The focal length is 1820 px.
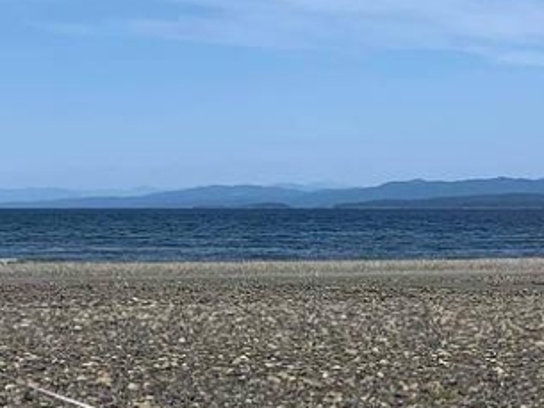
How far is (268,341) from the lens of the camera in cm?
2237

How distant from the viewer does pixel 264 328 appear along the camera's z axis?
2463cm

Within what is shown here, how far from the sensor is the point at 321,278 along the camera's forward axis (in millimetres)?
47050

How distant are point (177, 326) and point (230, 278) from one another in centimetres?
2194

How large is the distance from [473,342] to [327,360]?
2976 mm

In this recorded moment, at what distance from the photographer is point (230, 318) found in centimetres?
2701

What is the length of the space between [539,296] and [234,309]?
761 centimetres

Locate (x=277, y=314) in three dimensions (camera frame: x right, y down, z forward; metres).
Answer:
(0.10, 1.68, 27.87)

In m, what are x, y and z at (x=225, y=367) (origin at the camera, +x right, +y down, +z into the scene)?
(-0.46, 1.69, 18.91)

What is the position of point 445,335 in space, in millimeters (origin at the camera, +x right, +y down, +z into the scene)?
(2205, 1684, 23131)

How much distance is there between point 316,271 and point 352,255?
71.7 feet

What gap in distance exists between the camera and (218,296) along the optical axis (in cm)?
3442

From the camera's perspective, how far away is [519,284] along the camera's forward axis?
142ft

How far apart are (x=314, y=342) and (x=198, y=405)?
6263 millimetres

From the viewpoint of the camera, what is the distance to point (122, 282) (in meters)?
43.5

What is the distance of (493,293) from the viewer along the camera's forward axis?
36.8 metres

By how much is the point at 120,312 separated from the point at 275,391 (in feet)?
39.3

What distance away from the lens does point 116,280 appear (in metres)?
45.2
